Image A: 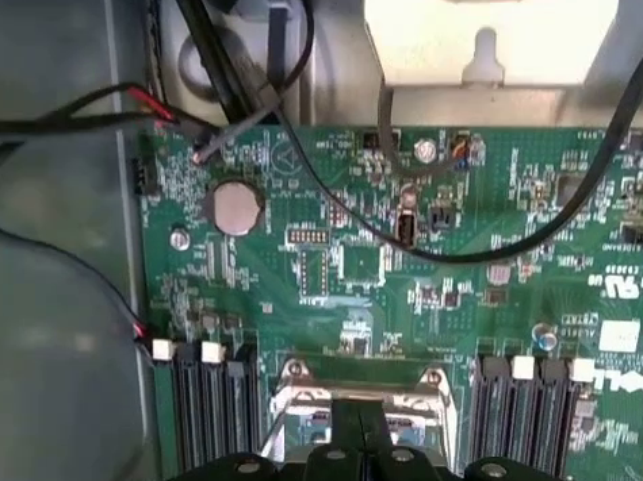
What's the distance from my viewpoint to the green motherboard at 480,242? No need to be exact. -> 198 millimetres
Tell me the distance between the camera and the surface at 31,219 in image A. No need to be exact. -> 154 millimetres
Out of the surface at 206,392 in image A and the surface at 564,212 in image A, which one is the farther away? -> The surface at 206,392 in image A
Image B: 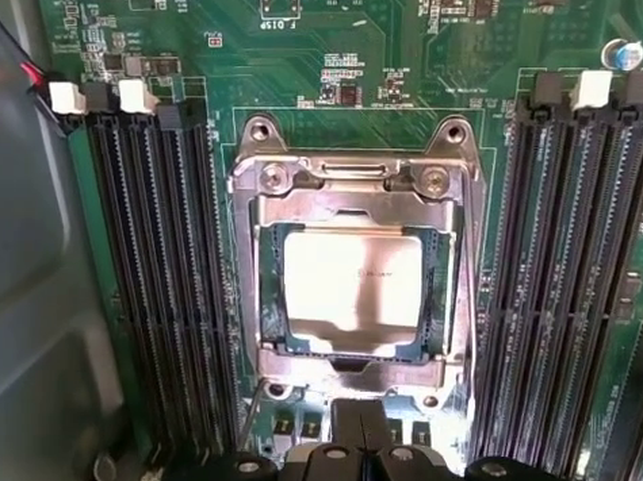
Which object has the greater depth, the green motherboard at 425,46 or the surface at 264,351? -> The surface at 264,351
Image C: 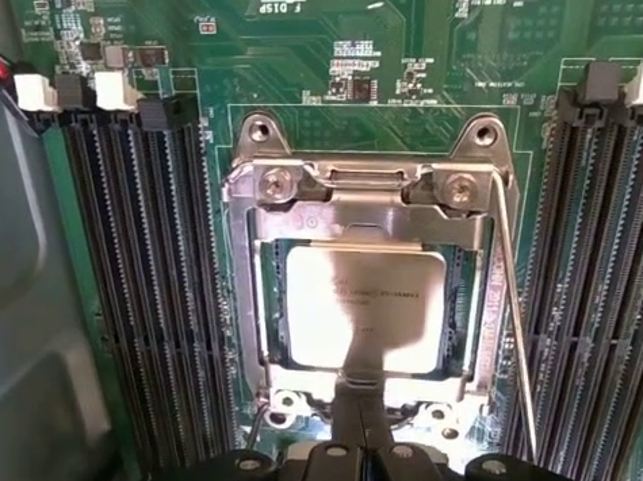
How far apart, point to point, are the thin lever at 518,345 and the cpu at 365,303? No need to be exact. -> 44 millimetres
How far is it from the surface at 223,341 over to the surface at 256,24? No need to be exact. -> 93 millimetres
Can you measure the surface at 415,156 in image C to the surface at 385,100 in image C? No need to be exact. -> 16 millimetres
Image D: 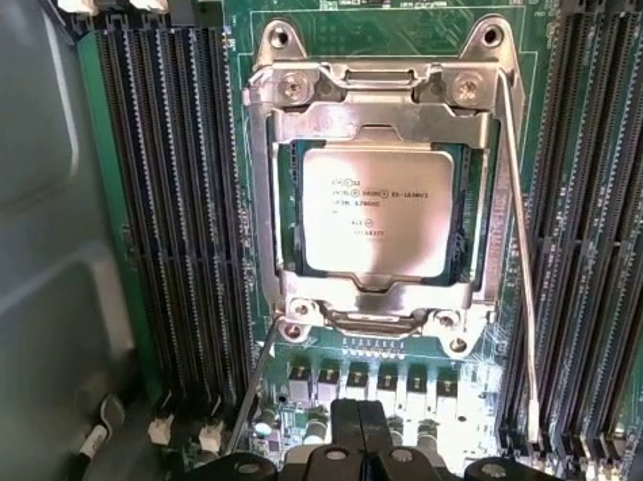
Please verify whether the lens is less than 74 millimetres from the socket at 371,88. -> No
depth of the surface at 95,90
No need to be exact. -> 164 millimetres
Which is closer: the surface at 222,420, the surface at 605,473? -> The surface at 605,473
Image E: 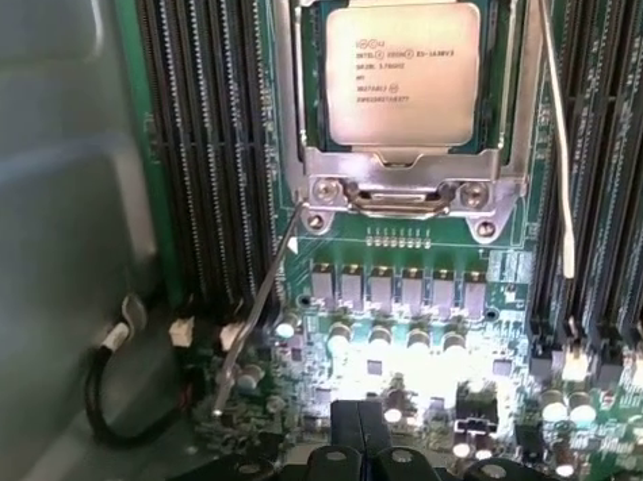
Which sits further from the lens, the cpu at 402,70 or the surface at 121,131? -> The surface at 121,131
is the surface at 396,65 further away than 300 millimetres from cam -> No
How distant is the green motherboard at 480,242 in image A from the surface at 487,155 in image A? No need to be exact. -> 32 millimetres
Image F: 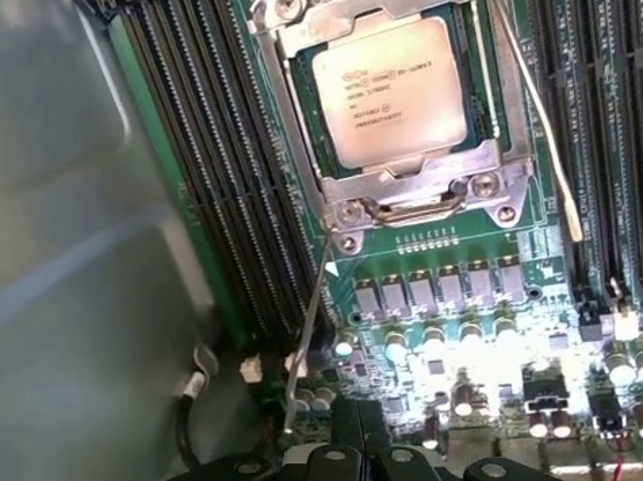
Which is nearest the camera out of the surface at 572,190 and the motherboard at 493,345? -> The surface at 572,190
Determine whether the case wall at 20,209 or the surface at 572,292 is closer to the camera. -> The case wall at 20,209
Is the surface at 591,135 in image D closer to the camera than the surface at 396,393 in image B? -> Yes
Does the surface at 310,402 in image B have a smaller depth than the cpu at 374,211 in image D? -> No
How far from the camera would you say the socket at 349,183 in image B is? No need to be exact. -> 157 millimetres
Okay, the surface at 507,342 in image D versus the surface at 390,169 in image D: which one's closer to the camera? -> The surface at 390,169 in image D
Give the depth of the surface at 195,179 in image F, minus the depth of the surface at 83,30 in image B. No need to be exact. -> 44 millimetres
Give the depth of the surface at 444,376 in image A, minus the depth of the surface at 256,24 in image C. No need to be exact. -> 78 millimetres
